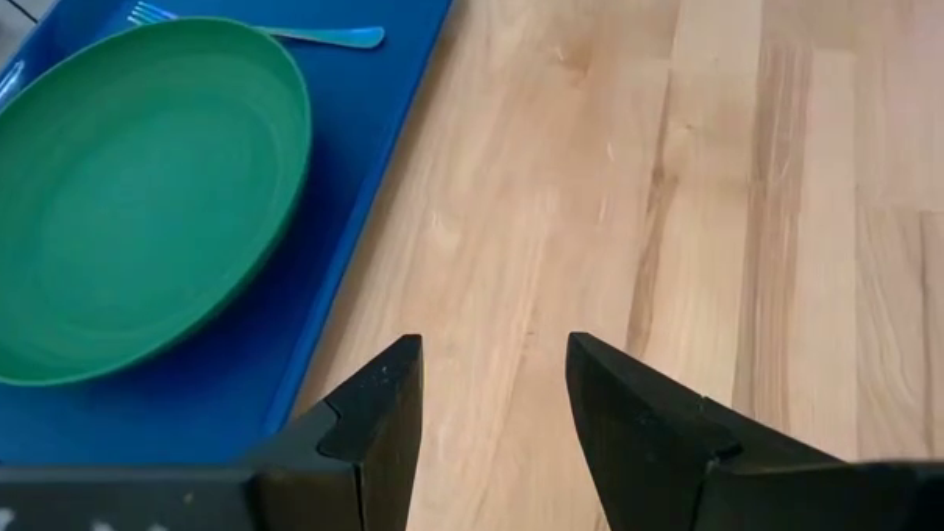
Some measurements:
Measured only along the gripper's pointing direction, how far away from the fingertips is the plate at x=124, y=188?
24.1 centimeters
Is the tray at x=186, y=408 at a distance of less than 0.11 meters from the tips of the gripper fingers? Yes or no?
No
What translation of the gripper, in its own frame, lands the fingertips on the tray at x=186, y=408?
Left: 15.1 centimeters, down: 10.4 centimeters, forward: 13.2 centimeters
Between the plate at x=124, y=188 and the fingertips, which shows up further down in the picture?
The fingertips
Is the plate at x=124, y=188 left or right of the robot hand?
Left
